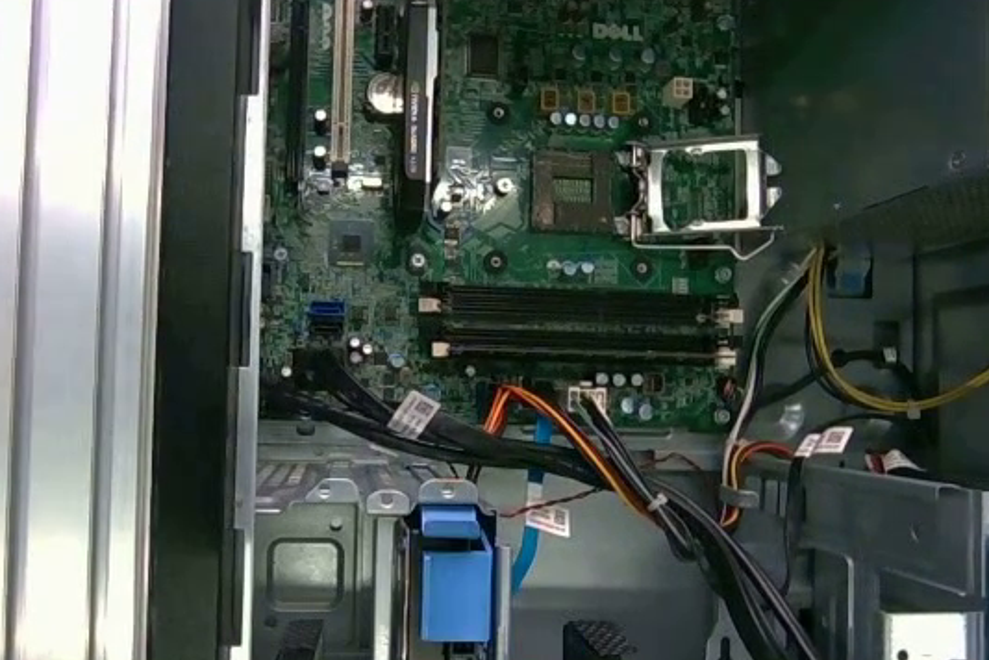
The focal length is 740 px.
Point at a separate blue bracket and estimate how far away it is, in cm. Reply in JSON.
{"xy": [454, 547], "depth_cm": 22.0}
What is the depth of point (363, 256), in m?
0.357
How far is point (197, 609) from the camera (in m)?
0.194
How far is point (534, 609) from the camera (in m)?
0.379
